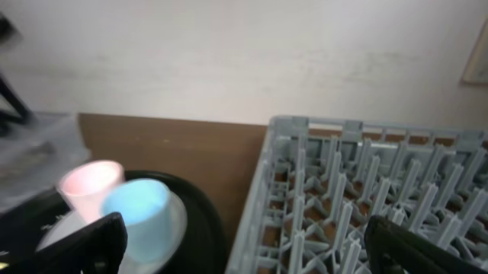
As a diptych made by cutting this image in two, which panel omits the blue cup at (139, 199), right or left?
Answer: right
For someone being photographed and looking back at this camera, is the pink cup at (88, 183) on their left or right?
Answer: right
